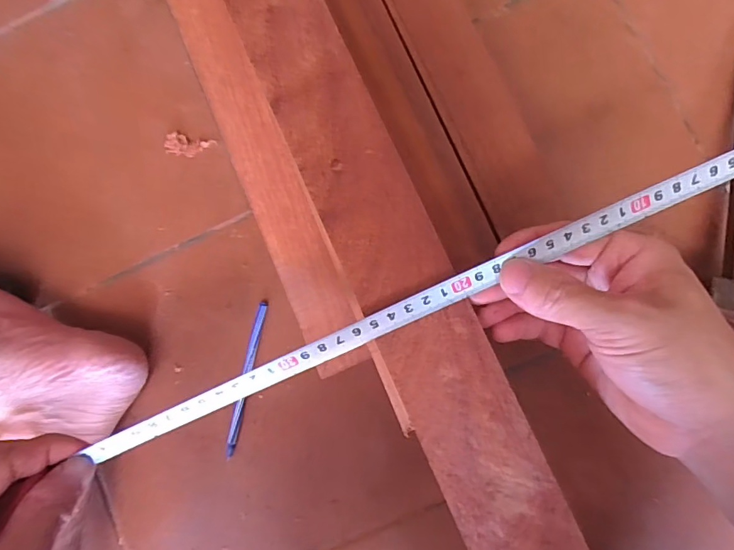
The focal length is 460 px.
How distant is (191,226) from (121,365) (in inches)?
5.55

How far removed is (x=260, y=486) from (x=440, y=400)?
249 mm

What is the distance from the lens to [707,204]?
14.91 inches

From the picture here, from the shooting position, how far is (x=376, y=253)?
0.832ft

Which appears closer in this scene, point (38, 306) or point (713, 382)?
point (713, 382)

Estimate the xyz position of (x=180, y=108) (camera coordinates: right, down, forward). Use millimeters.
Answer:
(-185, -166, 474)

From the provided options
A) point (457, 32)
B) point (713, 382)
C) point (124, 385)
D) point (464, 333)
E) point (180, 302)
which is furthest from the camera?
point (180, 302)

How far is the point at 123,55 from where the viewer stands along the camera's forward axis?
1.594 ft

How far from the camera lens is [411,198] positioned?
25.1 cm

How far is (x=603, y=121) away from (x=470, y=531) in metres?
0.34

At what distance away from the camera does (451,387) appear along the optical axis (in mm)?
237

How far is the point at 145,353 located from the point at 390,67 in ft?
1.10

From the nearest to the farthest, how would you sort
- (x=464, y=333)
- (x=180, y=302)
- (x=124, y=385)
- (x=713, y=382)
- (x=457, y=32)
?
(x=713, y=382) → (x=464, y=333) → (x=457, y=32) → (x=124, y=385) → (x=180, y=302)

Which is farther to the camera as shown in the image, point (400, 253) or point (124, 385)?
point (124, 385)

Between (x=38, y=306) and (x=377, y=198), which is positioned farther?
(x=38, y=306)

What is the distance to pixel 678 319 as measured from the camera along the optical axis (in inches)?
7.45

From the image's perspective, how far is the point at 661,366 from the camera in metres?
0.18

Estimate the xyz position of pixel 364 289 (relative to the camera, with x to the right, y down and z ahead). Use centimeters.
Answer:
(-0.1, 0.8, 25.0)

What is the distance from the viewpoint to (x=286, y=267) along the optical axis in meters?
0.37

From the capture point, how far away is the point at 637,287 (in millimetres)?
212

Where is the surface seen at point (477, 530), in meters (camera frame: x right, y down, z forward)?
(0.056, 0.128, 0.228)

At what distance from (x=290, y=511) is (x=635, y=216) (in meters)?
0.36

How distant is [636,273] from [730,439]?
8.0 centimetres
